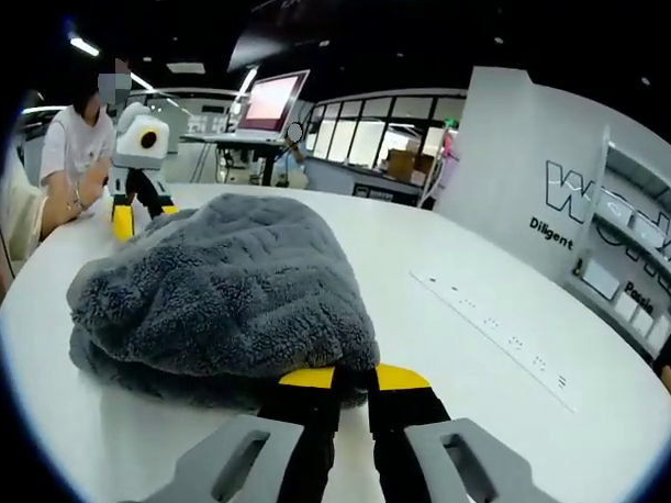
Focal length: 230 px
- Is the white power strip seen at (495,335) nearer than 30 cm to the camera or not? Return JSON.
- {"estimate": true}
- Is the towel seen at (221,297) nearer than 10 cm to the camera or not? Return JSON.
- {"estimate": true}
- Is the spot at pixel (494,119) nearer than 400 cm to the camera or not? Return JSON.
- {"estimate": true}
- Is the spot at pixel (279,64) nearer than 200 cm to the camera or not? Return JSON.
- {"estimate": false}
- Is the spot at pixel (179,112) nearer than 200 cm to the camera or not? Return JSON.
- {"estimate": false}
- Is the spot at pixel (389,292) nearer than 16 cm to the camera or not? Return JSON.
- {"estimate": false}
